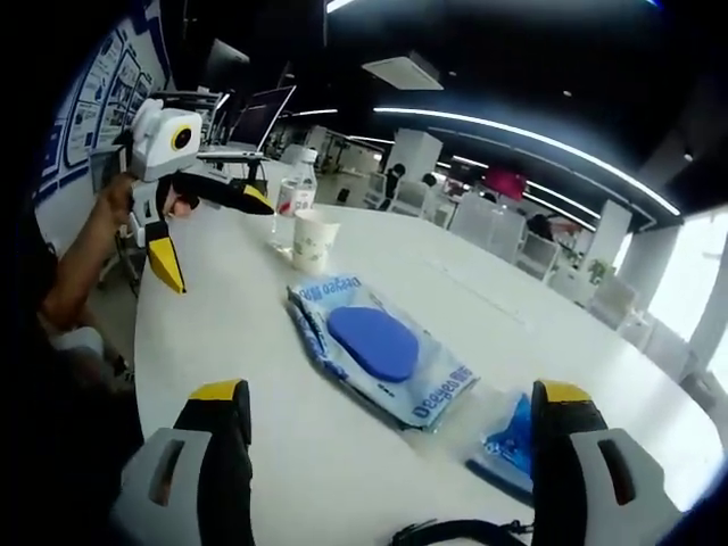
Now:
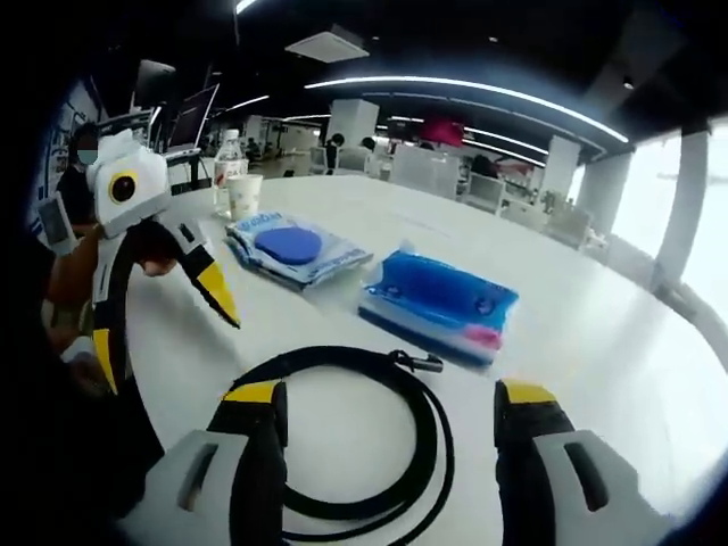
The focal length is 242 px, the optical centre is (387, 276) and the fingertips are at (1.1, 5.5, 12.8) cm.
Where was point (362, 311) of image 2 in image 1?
[473, 464]
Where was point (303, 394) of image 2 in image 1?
out of view
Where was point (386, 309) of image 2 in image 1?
[504, 470]
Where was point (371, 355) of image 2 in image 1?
[489, 526]
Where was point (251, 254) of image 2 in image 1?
[328, 351]
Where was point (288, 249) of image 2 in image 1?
[378, 355]
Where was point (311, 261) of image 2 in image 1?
[408, 378]
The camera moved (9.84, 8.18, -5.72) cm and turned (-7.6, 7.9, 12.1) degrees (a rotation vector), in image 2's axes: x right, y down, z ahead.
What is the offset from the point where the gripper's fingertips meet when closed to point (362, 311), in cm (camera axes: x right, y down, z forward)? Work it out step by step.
Same point in image 1: (473, 464)
Lens distortion: too large to triangulate
Depth: about 22.8 cm
Right of the camera = (x - centre x) * depth / focal length = (362 - 387) * 22.8 / 242 = -2.4 cm
Down from the camera = (y - centre y) * depth / focal length = (311 - 276) * 22.8 / 242 = 3.3 cm
From the fingertips = (right, down, depth) - fingertips = (-2.4, 3.3, 22.8) - (1.1, 5.5, 12.8) = (-3.5, -2.2, 10.0) cm
If I closed now, would that point be between the fingertips? no
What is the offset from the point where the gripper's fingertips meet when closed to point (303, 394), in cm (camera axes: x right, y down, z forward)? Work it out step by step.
Same point in image 1: out of view, so can't triangulate
Depth: about 14.2 cm
Right of the camera: about -5.7 cm
Down from the camera: about 7.9 cm
From the fingertips = (right, down, depth) - fingertips = (-5.7, 7.9, 14.2) - (1.1, 5.5, 12.8) = (-6.8, 2.4, 1.4) cm
If I closed now, would that point be between the fingertips? no
